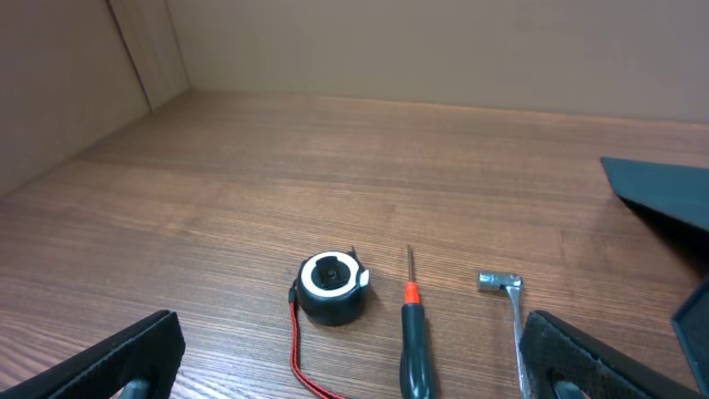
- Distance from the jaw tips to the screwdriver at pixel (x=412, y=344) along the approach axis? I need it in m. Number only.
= 0.104
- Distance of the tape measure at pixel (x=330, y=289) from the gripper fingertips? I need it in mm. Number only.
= 172
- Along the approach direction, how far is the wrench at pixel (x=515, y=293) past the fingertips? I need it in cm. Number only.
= 15.2
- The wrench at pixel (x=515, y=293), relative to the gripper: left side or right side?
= right
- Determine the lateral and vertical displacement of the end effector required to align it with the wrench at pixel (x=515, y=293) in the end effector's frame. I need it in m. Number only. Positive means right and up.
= [0.127, -0.119]
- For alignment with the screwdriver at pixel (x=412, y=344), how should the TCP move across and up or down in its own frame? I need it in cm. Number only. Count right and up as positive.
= [3.9, -12.1]
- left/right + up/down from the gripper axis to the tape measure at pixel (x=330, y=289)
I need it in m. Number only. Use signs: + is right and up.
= [-0.018, -0.103]
